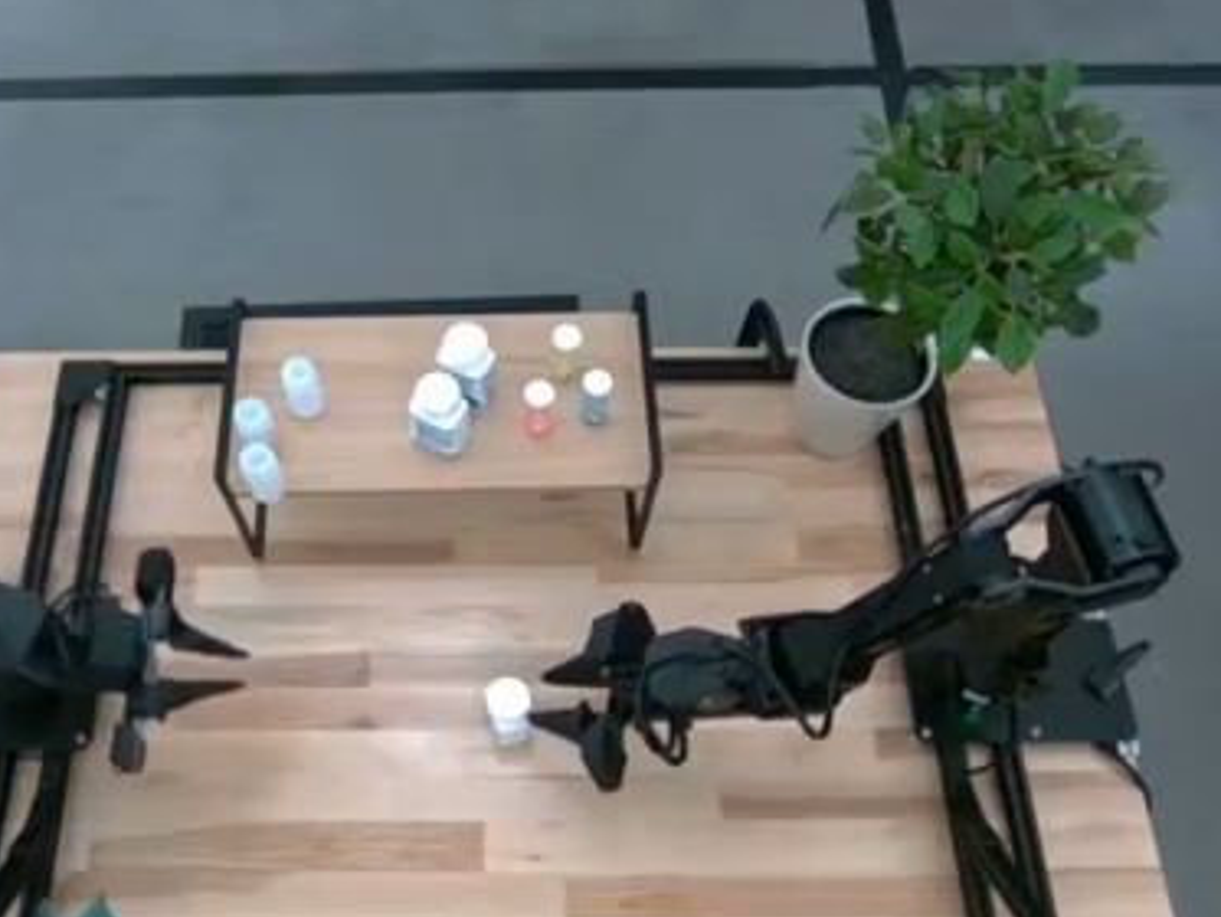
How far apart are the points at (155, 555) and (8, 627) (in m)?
0.141
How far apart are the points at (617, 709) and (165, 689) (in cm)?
38.2
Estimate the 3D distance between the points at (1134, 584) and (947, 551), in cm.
11.2
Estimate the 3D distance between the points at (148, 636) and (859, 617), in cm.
57.7
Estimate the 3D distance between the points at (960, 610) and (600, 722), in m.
0.295
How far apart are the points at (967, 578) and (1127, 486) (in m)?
0.114
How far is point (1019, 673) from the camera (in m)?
0.884
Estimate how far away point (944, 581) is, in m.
0.720
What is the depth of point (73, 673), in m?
0.838
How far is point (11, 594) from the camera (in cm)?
78.1
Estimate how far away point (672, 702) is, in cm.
88.4
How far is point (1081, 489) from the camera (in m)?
0.686
